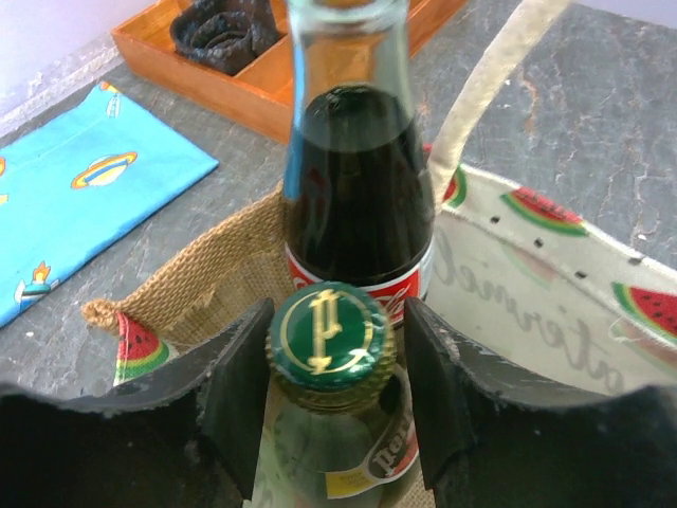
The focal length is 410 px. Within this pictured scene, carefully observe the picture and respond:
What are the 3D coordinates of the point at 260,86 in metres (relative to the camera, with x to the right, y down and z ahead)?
(-0.081, -0.161, 0.396)

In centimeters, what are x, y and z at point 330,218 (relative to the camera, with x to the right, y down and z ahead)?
(-0.4, -1.0, 12.1)

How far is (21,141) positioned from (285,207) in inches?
15.71

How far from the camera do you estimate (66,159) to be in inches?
14.77

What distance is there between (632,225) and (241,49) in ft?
1.168

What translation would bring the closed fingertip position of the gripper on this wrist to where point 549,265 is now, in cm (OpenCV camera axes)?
(8.3, -1.5, 1.3)

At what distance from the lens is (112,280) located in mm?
315

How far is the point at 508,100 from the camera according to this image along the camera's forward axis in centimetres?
40.3

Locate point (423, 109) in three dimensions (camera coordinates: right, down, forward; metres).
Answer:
(0.077, -0.140, 0.402)

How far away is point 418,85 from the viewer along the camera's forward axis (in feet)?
1.387

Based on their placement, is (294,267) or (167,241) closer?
(294,267)

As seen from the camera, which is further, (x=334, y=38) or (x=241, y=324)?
(x=241, y=324)

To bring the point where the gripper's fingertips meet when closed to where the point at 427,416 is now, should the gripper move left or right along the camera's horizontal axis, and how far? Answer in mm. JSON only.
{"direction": "right", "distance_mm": 22}

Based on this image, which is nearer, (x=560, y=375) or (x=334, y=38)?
(x=334, y=38)

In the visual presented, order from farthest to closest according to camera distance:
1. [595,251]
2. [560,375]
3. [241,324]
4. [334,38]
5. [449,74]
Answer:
1. [449,74]
2. [560,375]
3. [595,251]
4. [241,324]
5. [334,38]

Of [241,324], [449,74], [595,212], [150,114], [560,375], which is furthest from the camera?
[449,74]

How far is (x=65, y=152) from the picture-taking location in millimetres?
380

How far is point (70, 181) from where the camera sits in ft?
1.177

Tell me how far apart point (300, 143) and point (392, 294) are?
6.3 cm

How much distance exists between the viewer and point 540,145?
36.8cm

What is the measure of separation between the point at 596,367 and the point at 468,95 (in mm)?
128

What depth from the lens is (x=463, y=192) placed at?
0.528 ft

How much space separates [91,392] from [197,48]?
0.316 meters

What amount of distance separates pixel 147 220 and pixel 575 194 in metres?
0.356

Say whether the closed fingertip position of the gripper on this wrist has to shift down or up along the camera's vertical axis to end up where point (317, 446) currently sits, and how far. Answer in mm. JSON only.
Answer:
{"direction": "down", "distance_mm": 39}

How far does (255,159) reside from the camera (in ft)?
1.237

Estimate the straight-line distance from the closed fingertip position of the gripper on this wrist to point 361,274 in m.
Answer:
0.021
